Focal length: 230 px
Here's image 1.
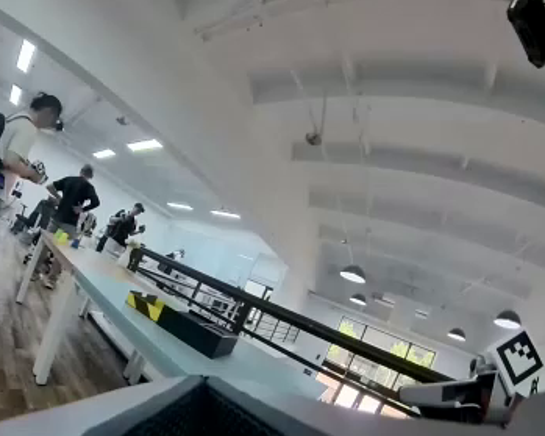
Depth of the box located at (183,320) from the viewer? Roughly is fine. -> 0.7 meters
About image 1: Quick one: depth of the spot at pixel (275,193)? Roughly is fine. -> 4.5 meters
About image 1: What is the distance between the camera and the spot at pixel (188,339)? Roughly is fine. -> 0.7 meters
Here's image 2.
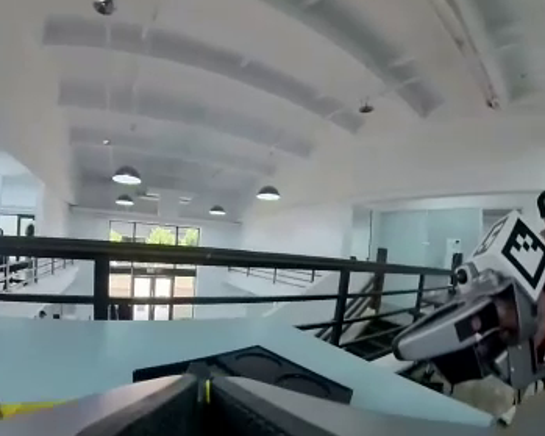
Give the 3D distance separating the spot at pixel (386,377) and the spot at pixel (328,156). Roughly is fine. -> 5.6 meters
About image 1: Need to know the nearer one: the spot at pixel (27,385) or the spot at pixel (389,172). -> the spot at pixel (27,385)
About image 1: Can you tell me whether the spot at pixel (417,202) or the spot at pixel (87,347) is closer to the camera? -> the spot at pixel (87,347)
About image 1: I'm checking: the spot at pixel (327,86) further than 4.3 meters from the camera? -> nope
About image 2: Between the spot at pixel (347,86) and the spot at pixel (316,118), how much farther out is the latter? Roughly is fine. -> 0.9 meters
